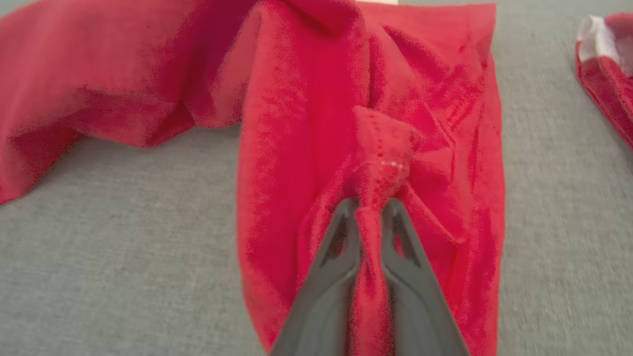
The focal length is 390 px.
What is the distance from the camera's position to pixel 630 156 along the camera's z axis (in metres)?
0.14

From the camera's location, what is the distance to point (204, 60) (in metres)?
0.16

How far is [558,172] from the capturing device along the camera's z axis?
143mm

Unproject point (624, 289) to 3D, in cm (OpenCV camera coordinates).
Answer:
(10.1, 3.7, 11.2)

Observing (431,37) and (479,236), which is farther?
(431,37)

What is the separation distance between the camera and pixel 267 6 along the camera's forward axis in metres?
0.13

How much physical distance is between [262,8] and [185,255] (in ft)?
0.31

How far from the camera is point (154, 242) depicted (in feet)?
0.53

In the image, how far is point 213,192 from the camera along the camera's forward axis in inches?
6.66

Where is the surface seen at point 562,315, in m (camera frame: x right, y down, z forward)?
(0.078, 0.045, 0.113)

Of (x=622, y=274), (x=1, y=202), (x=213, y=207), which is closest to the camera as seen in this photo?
(x=622, y=274)

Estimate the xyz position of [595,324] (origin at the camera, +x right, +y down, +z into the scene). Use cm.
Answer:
(8.7, 4.7, 10.8)

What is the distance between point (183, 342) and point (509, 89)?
0.579 ft

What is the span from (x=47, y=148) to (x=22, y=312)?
7.3 cm

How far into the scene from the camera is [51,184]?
0.19 metres

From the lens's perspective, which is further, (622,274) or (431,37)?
(431,37)

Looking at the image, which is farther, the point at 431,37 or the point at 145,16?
the point at 431,37

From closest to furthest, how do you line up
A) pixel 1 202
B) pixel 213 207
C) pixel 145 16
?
pixel 145 16
pixel 213 207
pixel 1 202

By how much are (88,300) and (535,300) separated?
15.7cm

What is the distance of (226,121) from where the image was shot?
7.03 inches

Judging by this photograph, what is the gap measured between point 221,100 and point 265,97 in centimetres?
5.0

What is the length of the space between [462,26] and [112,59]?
0.15m

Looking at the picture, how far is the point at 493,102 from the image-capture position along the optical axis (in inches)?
6.44
